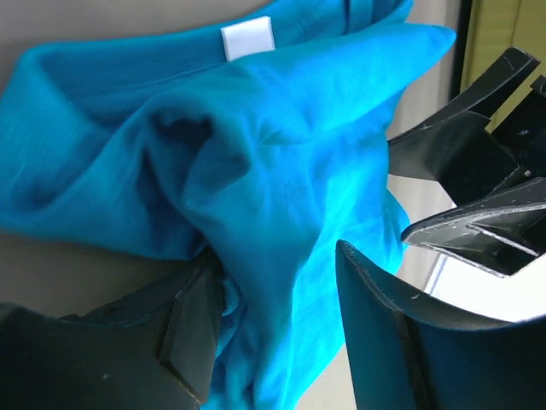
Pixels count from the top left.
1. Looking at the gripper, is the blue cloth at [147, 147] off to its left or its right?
left
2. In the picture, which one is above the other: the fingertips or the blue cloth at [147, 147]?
the blue cloth at [147, 147]
